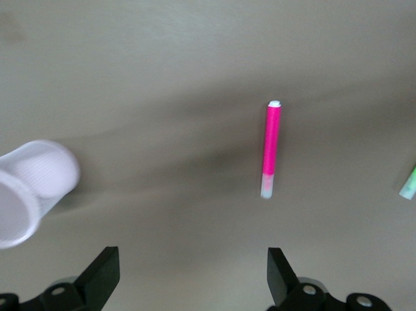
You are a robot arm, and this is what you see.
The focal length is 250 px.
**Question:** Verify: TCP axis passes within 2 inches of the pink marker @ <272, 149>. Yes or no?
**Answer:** No

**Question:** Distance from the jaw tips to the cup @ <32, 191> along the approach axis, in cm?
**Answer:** Approximately 9.0 centimeters

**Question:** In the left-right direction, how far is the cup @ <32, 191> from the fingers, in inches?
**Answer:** Left: 6.7 inches

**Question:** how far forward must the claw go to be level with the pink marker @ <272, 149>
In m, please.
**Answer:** Approximately 0.165 meters

